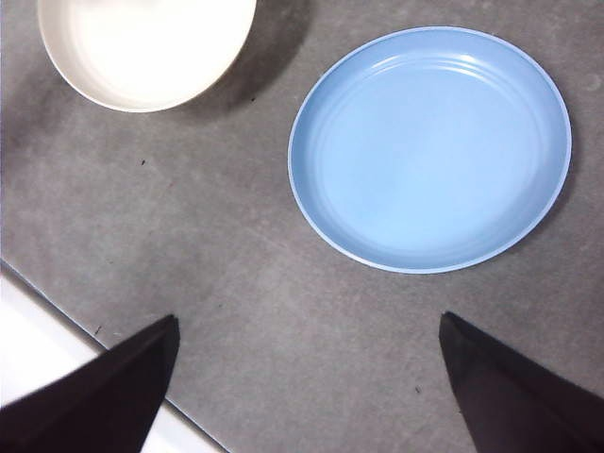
Work out how the tool tip must move in its own frame to touch the blue plate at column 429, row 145. I need it in millimeters. Roughly is fine. Answer in JSON. Positive means left and down and forward.

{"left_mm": -93, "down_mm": -10, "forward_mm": 226}

